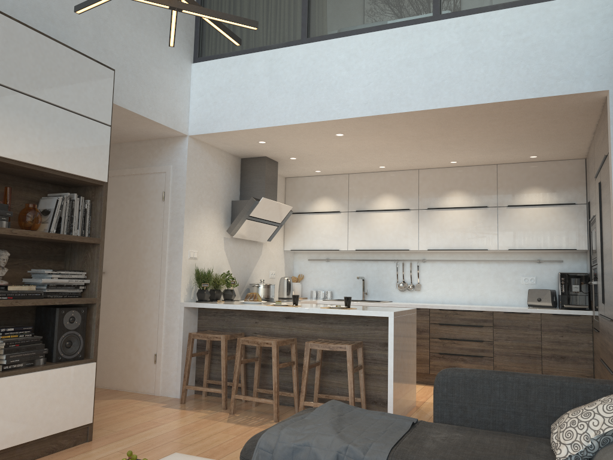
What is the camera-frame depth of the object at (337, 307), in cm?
435.1
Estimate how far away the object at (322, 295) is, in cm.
678.3
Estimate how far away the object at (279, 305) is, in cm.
460.0
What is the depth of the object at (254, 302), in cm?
495.2
